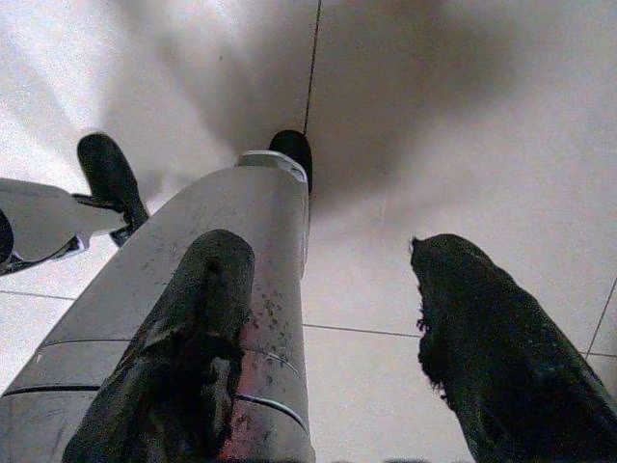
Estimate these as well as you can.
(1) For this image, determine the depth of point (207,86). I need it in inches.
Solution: 21.5 in
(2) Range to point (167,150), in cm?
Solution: 57.9 cm
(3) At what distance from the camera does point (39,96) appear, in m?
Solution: 0.561 m
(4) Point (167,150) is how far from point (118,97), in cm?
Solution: 9.8 cm
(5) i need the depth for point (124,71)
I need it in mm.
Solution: 546 mm
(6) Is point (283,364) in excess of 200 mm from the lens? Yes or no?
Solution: No
